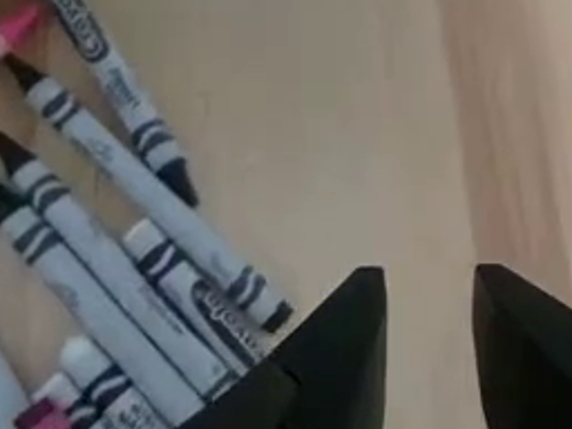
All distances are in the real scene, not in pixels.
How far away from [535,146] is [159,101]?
0.345 ft

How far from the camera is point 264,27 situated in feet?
0.650

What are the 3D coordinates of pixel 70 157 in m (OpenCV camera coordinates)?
(-0.051, -0.014, 0.180)

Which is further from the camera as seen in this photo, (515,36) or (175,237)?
(515,36)

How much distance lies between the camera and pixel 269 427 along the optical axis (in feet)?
0.206

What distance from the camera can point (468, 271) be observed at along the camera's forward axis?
0.189 m

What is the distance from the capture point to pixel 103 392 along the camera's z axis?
0.532ft

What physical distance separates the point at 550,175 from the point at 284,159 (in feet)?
0.253

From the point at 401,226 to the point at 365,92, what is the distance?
0.039 m

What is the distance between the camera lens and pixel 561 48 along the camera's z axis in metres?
0.214

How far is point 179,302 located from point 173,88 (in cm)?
5.6

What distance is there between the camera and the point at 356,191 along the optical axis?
190 millimetres

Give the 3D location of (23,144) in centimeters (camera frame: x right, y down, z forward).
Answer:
(-6.2, -1.7, 17.9)

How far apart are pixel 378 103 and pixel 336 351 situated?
0.427ft

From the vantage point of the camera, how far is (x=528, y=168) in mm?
201

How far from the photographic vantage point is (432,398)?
0.179m

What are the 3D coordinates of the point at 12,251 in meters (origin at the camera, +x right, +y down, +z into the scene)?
(-0.061, 0.008, 0.173)

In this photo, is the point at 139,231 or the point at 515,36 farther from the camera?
the point at 515,36

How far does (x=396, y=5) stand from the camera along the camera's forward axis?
207 mm

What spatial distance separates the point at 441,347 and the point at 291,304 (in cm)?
4.0
